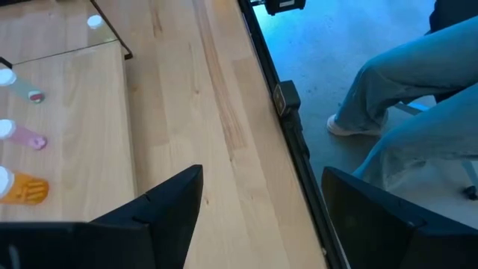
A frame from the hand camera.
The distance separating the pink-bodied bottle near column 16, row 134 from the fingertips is 38.6 cm.
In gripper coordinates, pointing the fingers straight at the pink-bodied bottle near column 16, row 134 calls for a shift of 31.9 cm left and 5.2 cm down.
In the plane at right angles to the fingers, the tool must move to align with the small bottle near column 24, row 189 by 29.4 cm left and 11.5 cm down.
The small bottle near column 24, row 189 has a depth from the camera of 31.2 cm.
